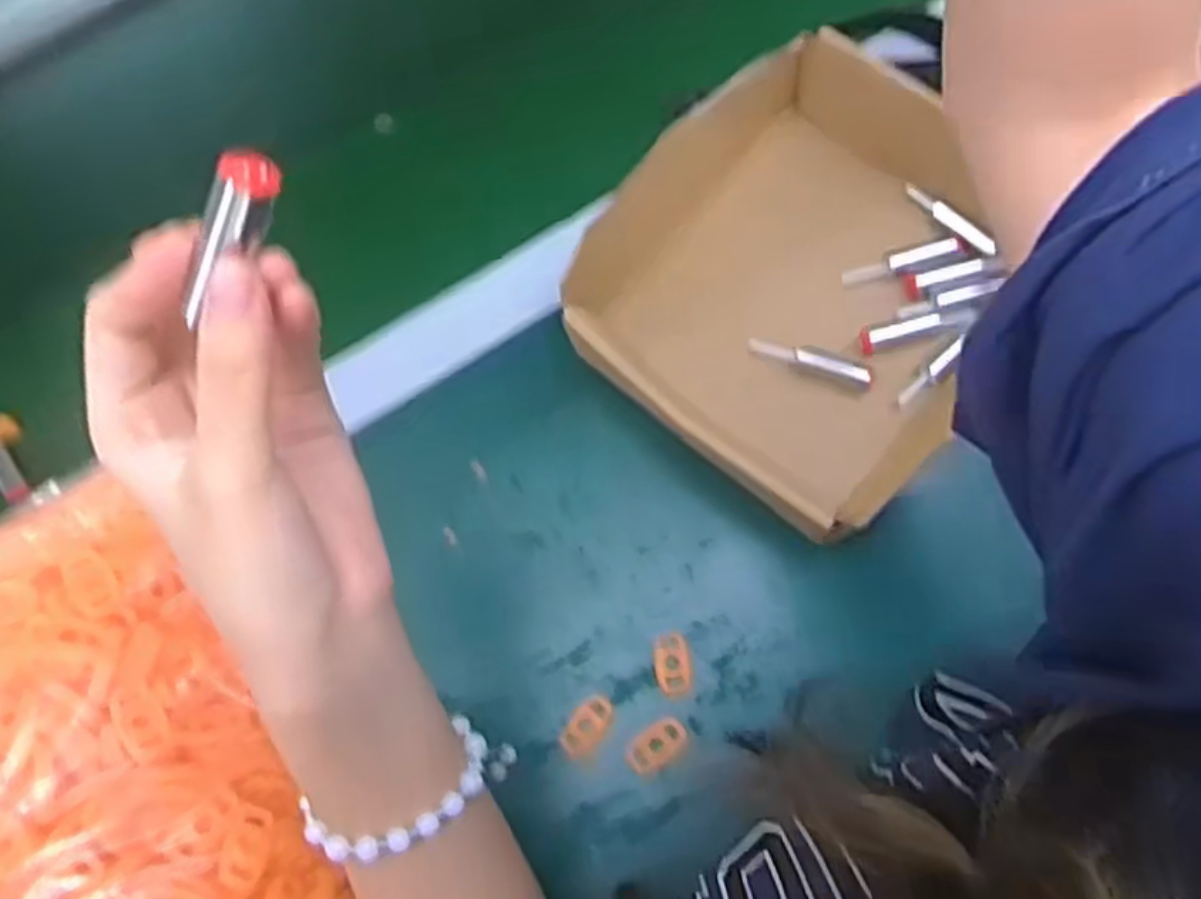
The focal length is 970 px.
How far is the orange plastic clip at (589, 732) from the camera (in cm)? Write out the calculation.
Edge pixels: (604, 696), (569, 757)
Physical size ≈ 3.6 cm
Apparent size = √((604 - 569)² + (757 - 696)²) = 70 px
Depth = focal length · physical size / apparent size = 970 · 3.6 / 70 = 49.9 cm
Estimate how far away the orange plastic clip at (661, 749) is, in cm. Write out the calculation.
Edge pixels: (629, 765), (685, 727)
Physical size ≈ 3.4 cm
Apparent size = √((685 - 629)² + (765 - 727)²) = 68 px
Depth = focal length · physical size / apparent size = 970 · 3.4 / 68 = 48.5 cm
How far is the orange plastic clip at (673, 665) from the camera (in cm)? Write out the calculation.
Edge pixels: (666, 634), (679, 696)
Physical size ≈ 3.2 cm
Apparent size = √((679 - 666)² + (696 - 634)²) = 63 px
Depth = focal length · physical size / apparent size = 970 · 3.2 / 63 = 49.3 cm
